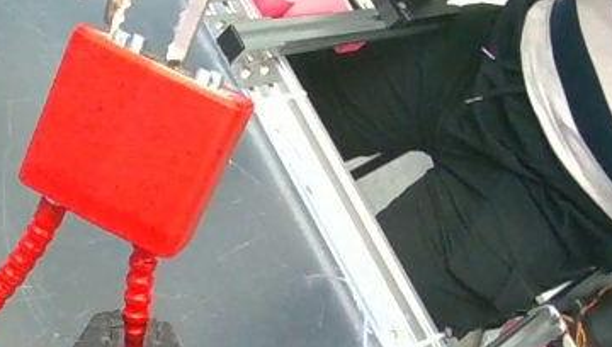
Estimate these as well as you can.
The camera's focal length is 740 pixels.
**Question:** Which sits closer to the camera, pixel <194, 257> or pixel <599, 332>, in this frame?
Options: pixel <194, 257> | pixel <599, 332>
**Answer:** pixel <194, 257>

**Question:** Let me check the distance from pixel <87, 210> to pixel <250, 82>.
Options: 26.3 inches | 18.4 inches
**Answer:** 26.3 inches

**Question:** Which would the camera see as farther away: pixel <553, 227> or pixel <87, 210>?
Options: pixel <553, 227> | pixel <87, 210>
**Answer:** pixel <553, 227>

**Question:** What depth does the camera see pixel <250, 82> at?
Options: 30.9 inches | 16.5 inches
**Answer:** 30.9 inches

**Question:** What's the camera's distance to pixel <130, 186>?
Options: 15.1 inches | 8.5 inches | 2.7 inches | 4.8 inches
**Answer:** 4.8 inches

